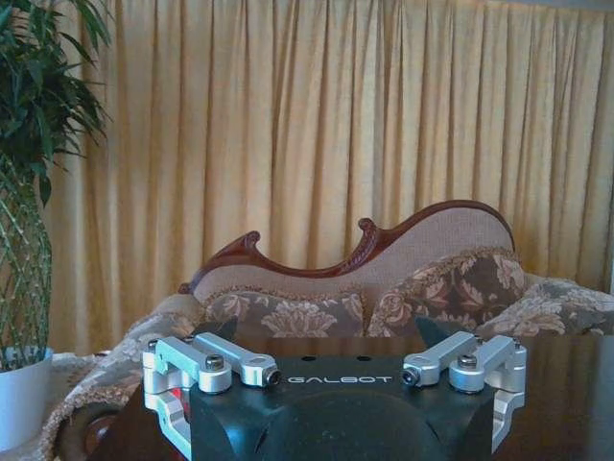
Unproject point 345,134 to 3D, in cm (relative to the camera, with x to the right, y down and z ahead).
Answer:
(23.2, -62.4, 235.6)

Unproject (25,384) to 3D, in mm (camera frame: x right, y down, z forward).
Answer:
(-1201, 634, 1593)

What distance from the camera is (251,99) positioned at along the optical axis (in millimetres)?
2287

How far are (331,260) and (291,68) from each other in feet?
3.964

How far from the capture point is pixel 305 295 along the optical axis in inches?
68.74

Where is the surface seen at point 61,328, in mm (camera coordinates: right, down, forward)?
(-1485, 564, 2259)

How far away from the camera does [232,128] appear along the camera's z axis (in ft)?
7.530

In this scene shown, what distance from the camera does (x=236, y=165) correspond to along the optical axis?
232.0 cm

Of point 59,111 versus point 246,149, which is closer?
point 59,111

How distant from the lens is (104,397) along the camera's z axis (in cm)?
86.0

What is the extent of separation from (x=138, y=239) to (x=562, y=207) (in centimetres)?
284.4

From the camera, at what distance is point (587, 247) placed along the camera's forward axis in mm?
2658

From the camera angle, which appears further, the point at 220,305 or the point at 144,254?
the point at 144,254

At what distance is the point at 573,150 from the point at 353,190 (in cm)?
158.6

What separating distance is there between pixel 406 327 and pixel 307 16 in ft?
6.219

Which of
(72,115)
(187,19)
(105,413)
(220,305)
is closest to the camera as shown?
(105,413)

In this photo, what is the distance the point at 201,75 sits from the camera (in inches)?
88.16

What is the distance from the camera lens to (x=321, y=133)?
2.360 meters

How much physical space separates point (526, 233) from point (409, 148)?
1.028 metres

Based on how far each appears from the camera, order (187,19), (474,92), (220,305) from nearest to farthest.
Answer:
(220,305), (187,19), (474,92)

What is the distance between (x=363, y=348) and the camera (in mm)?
637

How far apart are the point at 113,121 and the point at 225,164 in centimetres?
68.4

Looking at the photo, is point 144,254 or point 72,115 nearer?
point 72,115
